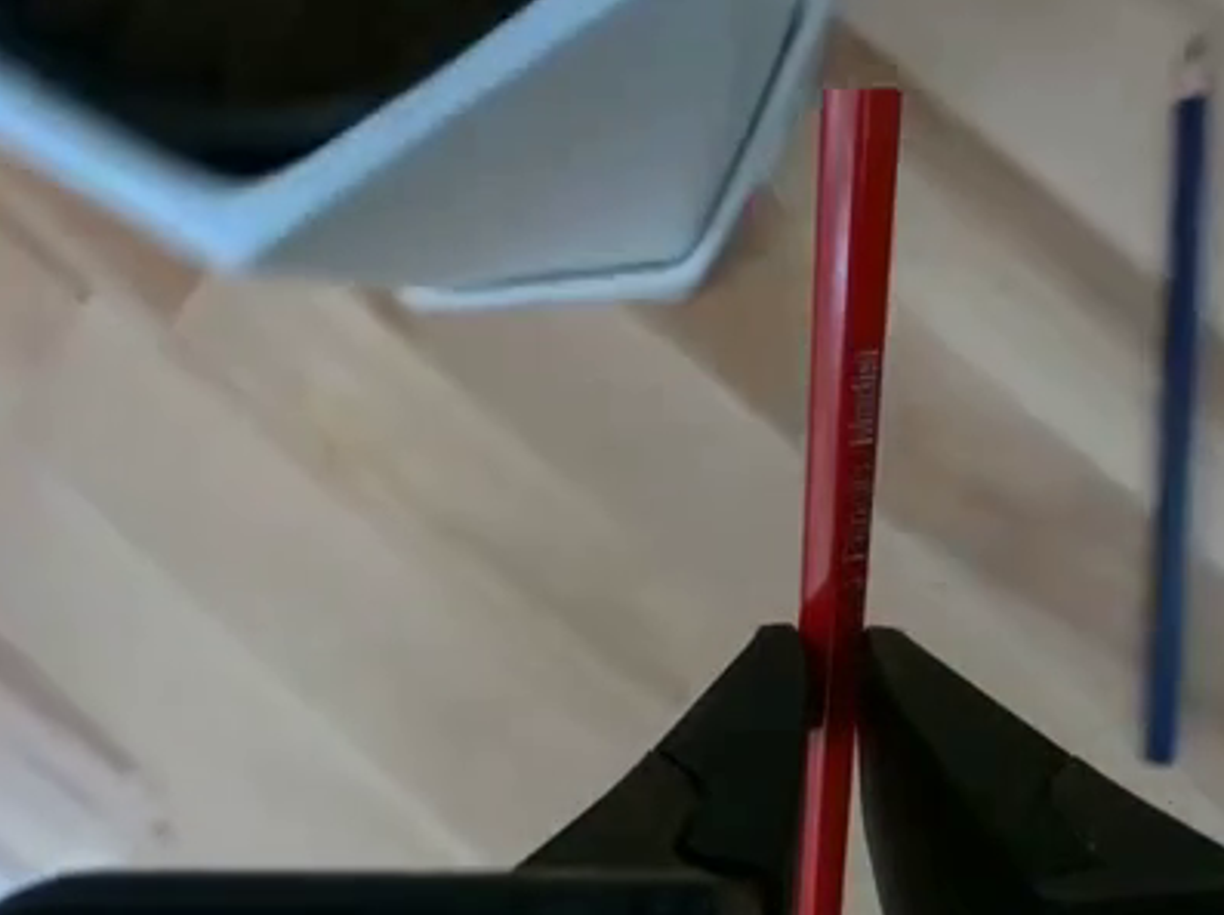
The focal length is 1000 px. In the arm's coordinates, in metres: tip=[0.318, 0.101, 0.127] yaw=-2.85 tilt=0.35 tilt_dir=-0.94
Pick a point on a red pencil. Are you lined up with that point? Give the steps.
Red pencil: at (843, 377)
Spot straight below the gripper: (868, 571)
Gap right in the picture ≈ 0.000 m
Gap up in the picture ≈ 0.032 m
Picture right, in the arm's axes = (cos(yaw), sin(yaw)) = (cos(-2.85), sin(-2.85)) = (-0.958, -0.287)
Picture up, in the arm's axes = (-sin(yaw), cos(yaw)) = (0.287, -0.958)
Move = gap right * picture right + gap up * picture up = 0.000 * (-0.958, -0.287) + 0.032 * (0.287, -0.958) = (0.009, -0.031) m
Target = tip + move = (0.318, 0.101) + (0.009, -0.031) = (0.327, 0.070) m
Distance to move = sqrt(0.009^2 + (-0.031)^2) = 0.032 m
Lined up (within 0.02 m)? 0.032 >= 0.02, so no
